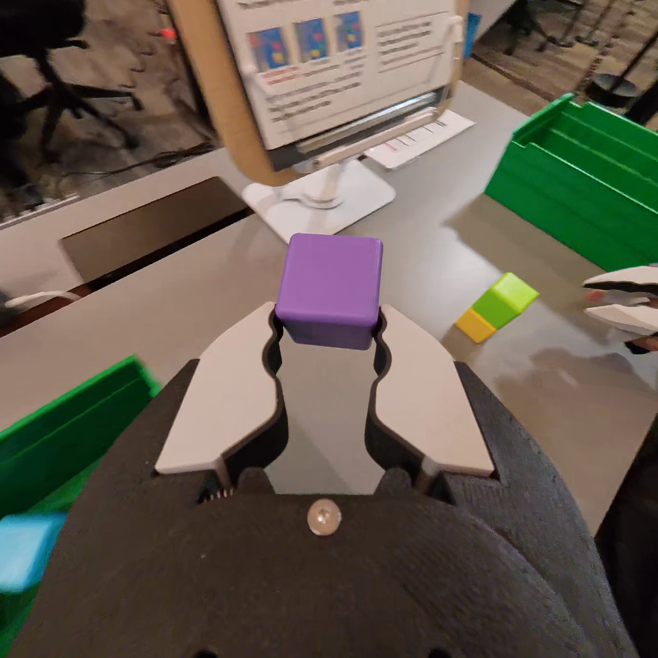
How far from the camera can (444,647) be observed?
0.122 feet

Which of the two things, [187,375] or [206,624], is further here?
[187,375]

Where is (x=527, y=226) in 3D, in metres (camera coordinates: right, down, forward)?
(0.346, -0.179, 0.481)

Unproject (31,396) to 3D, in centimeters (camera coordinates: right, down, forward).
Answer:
(-32.1, 7.3, 29.7)

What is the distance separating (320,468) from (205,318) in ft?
0.751

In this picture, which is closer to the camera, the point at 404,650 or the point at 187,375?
the point at 404,650

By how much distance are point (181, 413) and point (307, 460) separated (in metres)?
0.246

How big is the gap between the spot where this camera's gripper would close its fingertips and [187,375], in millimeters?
76

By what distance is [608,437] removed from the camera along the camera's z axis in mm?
324

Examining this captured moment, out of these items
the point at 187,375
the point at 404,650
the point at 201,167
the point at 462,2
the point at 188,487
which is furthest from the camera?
the point at 201,167

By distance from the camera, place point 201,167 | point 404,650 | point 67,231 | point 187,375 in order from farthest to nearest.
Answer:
point 201,167 → point 67,231 → point 187,375 → point 404,650

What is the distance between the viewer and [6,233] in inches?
15.40

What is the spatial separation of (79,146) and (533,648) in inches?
90.16

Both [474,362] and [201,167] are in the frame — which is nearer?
[474,362]

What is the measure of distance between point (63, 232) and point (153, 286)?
0.172 meters

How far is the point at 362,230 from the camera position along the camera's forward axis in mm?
447

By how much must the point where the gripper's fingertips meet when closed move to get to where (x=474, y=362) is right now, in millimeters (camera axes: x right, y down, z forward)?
(189, 53, 212)

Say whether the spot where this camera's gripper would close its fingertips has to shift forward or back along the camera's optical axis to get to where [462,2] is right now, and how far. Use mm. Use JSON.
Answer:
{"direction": "forward", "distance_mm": 175}

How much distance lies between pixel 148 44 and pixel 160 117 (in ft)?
3.469

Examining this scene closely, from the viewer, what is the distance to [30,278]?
1.188ft

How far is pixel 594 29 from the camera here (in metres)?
2.809

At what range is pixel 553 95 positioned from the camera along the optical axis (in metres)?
2.244

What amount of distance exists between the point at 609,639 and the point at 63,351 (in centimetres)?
45.1

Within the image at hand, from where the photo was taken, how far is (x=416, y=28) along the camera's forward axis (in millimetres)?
294

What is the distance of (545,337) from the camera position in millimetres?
381

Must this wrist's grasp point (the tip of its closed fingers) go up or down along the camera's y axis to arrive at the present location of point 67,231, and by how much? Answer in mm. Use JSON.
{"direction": "up", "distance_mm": 131}

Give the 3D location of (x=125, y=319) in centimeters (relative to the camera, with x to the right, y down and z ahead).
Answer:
(-25.6, -1.2, 34.6)
